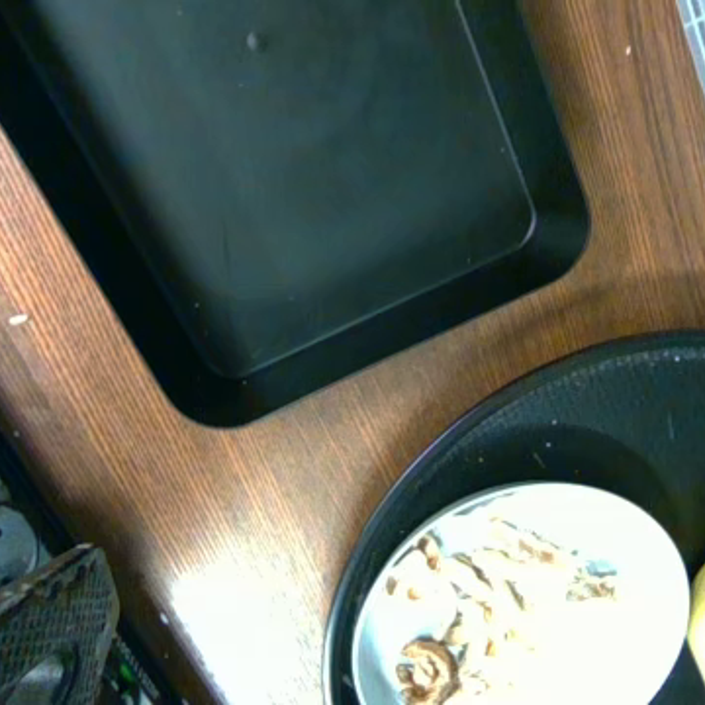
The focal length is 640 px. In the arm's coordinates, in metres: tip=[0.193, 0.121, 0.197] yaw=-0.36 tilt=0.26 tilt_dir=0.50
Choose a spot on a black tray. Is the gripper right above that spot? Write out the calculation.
Black tray: at (296, 155)
Going straight down, the gripper lands at: (346, 311)
Gap right in the picture ≈ -0.020 m
Gap up in the picture ≈ 0.069 m
Picture right, in the arm's axes = (cos(yaw), sin(yaw)) = (cos(-0.36), sin(-0.36)) = (0.936, -0.352)
Picture up, in the arm's axes = (-sin(yaw), cos(yaw)) = (0.352, 0.936)
Move = gap right · picture right + gap up · picture up = -0.020 · (0.936, -0.352) + 0.069 · (0.352, 0.936) = (0.006, 0.072) m
Goal = tip + move = (0.193, 0.121) + (0.006, 0.072) = (0.199, 0.193) m
Length of the move = √(0.006² + 0.072²) = 0.072 m
Lined up (within 0.02 m)? 0.072 ≥ 0.02, so no
